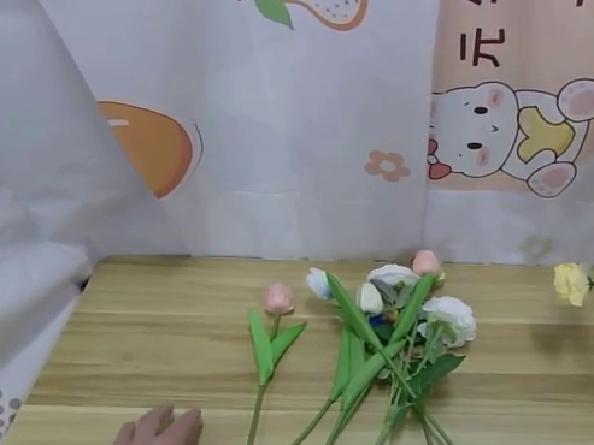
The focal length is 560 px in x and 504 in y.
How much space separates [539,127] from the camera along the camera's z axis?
57.5 cm

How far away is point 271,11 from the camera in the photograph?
0.556m

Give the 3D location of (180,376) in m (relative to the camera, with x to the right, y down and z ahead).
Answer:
(-0.131, 0.197, 0.666)

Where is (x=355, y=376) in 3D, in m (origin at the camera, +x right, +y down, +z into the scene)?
(0.061, 0.186, 0.596)

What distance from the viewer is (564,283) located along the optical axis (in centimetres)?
52.8

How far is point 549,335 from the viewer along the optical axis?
63.9 cm

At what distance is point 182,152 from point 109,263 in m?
0.268

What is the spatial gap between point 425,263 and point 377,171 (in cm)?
14.2

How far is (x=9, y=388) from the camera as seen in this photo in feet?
2.215

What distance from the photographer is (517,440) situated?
1.772 feet

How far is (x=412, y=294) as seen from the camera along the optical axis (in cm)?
64.2

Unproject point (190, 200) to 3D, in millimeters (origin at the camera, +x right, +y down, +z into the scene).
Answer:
(-126, -28, 751)

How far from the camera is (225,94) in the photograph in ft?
2.069

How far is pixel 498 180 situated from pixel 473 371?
0.840ft

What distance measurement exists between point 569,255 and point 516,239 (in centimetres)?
7.9

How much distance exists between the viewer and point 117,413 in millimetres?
634
